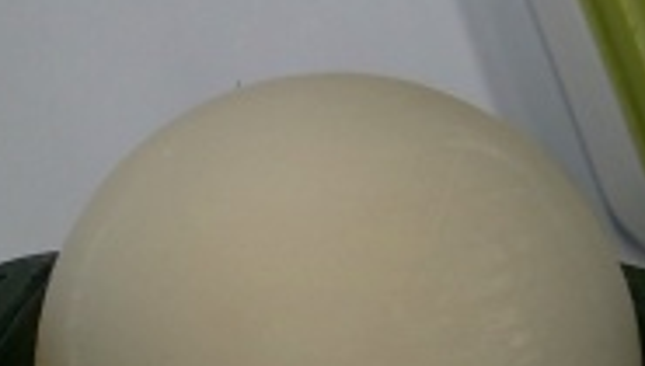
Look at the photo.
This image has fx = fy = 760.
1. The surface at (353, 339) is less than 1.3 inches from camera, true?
no
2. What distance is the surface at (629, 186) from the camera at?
The surface at (629, 186) sits about 6.0 inches away.
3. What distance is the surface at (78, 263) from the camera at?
Somewhere near 2.9 inches.
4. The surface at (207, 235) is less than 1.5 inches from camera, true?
no
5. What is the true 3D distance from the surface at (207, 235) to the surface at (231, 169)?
Around 0.3 inches, point to point.
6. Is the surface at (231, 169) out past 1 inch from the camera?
yes
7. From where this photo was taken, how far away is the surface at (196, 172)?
The depth is 3.0 inches.
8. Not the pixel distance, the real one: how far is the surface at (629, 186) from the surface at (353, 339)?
It comes to 4.0 inches.
